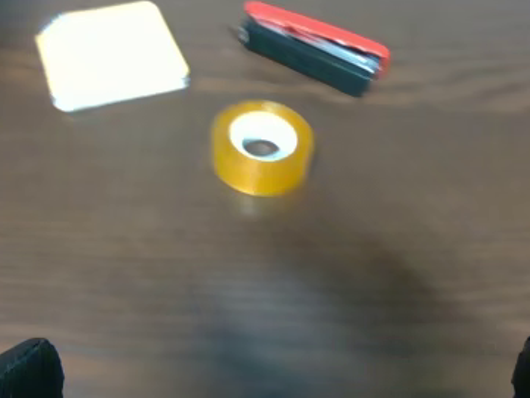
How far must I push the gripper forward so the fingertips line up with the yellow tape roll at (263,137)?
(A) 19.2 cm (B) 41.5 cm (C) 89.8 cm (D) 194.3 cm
A
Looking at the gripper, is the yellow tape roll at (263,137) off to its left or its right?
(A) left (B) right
A
